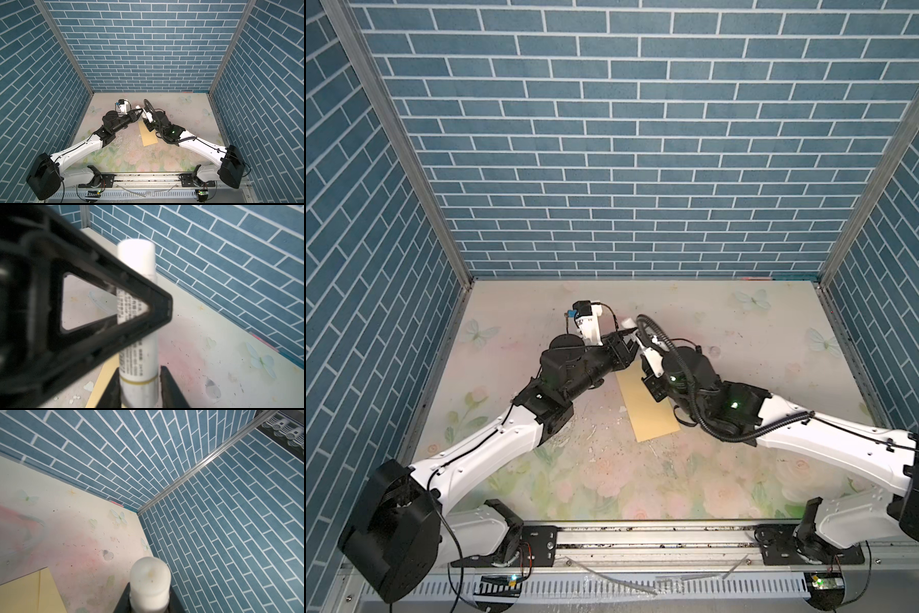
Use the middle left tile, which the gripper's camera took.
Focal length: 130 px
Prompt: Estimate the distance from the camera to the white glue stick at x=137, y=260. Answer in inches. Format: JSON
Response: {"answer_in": 2.7}

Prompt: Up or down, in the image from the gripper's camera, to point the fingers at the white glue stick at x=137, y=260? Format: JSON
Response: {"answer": "up"}

